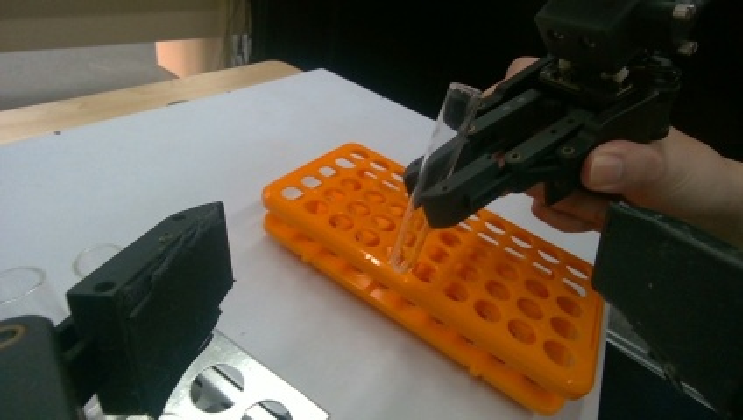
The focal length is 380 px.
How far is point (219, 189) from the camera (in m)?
0.344
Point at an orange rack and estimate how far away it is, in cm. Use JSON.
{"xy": [493, 298], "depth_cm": 24.2}
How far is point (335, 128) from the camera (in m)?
0.485
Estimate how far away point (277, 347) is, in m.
0.237
